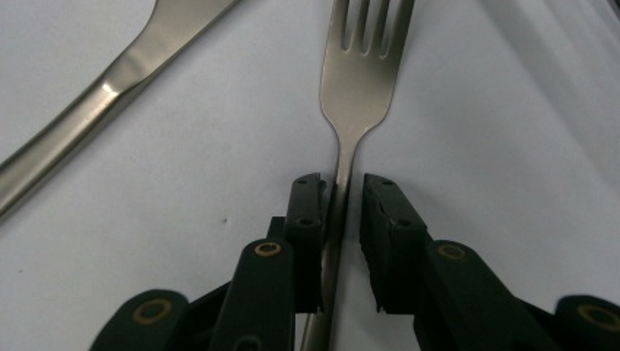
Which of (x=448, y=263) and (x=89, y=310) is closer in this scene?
(x=448, y=263)

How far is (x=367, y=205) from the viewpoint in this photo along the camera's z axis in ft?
0.281

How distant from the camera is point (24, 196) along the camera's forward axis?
4.27 inches

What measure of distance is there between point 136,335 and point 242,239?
0.060 m

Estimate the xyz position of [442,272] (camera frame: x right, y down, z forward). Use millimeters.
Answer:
(26, 18, 61)

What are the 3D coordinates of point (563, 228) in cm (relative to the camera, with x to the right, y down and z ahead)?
(8.7, 1.8, 10.8)

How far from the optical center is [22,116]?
0.104 meters

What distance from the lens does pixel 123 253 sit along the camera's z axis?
111mm

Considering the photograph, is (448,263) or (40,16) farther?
(40,16)

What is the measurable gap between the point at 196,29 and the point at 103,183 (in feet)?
0.198

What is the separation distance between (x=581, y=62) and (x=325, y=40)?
80 millimetres

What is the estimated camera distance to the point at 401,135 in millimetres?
104

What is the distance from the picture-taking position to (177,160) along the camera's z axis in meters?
0.105

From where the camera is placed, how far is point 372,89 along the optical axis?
10.0 centimetres

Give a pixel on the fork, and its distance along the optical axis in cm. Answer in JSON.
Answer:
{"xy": [361, 72], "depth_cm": 9.9}

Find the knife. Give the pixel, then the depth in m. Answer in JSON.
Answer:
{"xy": [110, 88], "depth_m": 0.100}

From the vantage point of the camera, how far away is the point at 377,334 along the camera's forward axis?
11.5 cm

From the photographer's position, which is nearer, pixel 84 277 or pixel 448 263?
pixel 448 263
